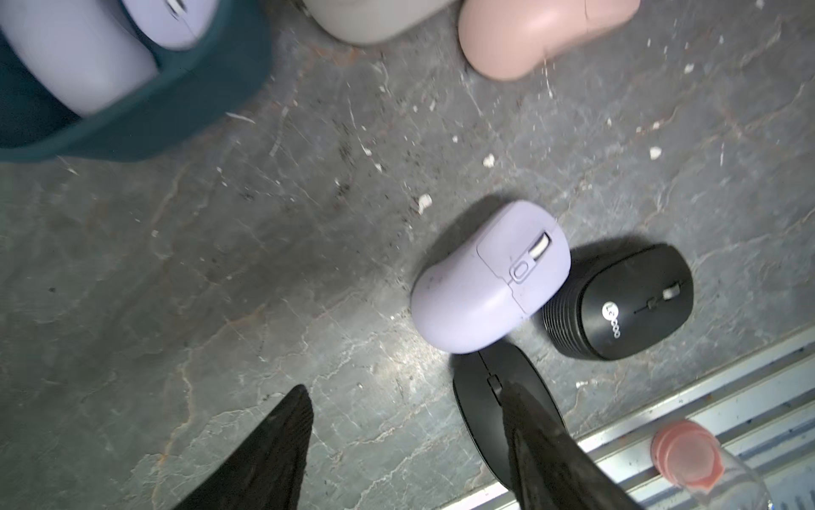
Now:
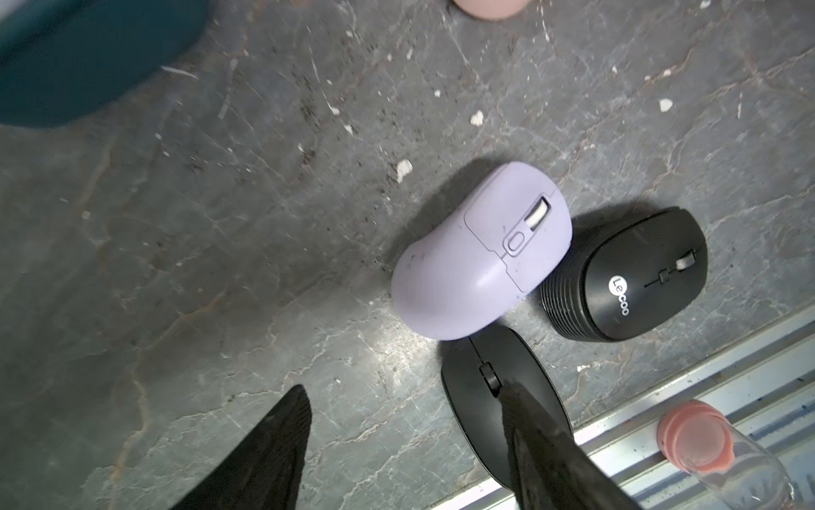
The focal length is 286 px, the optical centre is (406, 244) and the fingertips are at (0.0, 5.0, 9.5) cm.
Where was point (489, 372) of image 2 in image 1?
[496, 383]
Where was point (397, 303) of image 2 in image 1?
[415, 319]
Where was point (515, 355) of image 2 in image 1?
[519, 369]
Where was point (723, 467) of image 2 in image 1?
[712, 484]
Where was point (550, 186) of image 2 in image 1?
[551, 222]
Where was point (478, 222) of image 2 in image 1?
[488, 251]
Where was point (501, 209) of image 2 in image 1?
[508, 241]
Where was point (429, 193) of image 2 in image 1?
[446, 224]
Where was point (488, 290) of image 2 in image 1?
[496, 311]
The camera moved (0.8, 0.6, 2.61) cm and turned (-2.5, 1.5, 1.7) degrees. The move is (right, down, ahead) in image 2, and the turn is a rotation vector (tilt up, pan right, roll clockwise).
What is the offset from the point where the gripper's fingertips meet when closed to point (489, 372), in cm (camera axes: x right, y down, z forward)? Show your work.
Same point in image 1: (496, 383)
Lens distortion: small
Corrected for the turn = (496, 383) rotated by (2.5, -1.5, -1.7) degrees = (490, 364)
Shift in y = 364 − 372 = -8 px, too small to triangulate
Depth ≈ 16.3 cm
Right of the camera ≈ 4.7 cm
Down from the camera ≈ 6.8 cm
From the fingertips = (right, down, depth) − fingertips = (4.7, 6.8, 16.3) − (0.0, 5.0, 9.5) = (4.7, 1.8, 6.8) cm
Would the fingertips close on that exact spot? no
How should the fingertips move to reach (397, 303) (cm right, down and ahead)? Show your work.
Same point in image 1: (415, 319)
Lens distortion: small, but non-square pixels can throw off triangulation
Depth ≈ 16.6 cm
Right of the camera ≈ -0.6 cm
Down from the camera ≈ 3.2 cm
From the fingertips = (right, down, depth) − fingertips = (-0.6, 3.2, 16.6) − (0.0, 5.0, 9.5) = (-0.6, -1.8, 7.1) cm
Would the fingertips close on that exact spot? no
